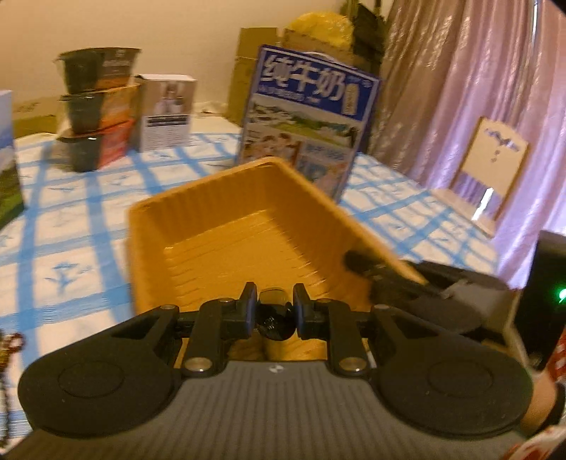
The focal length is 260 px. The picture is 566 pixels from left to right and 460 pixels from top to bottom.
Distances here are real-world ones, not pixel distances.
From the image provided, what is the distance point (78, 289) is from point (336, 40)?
4.698 feet

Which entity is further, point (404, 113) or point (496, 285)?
point (404, 113)

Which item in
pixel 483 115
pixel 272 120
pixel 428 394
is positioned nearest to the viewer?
pixel 428 394

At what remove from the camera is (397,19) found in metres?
1.36

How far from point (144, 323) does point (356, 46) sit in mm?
1842

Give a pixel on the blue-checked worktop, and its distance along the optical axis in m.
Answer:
[63, 247], 0.263 m

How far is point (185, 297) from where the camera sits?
0.26 metres

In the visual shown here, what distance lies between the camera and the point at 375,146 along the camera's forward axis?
184.2 cm

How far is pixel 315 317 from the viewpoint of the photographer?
9.5 centimetres

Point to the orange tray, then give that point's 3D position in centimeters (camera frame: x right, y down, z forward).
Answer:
(226, 212), at (-6.4, -1.6, 34.1)

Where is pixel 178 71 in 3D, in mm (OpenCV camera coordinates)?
(-442, -693, 993)

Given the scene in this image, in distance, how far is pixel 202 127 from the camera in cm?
84.3

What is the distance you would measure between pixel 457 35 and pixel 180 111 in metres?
1.76

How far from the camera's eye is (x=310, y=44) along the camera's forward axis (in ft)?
2.48

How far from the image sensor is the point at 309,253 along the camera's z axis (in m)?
0.30

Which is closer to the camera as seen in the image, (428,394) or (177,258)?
(428,394)

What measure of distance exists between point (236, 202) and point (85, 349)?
0.967 feet

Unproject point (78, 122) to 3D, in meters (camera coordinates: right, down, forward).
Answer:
(-0.390, -0.201, 0.385)

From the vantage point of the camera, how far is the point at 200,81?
1.09 metres
